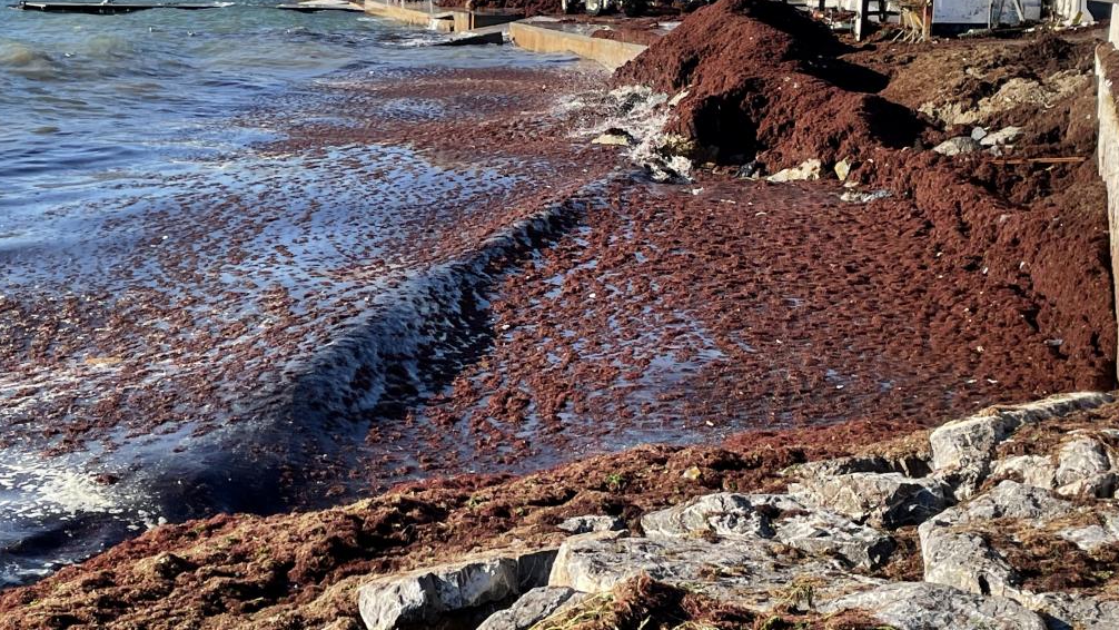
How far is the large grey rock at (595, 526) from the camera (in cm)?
651.6
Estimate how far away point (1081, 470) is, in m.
6.223
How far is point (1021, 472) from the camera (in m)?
6.414
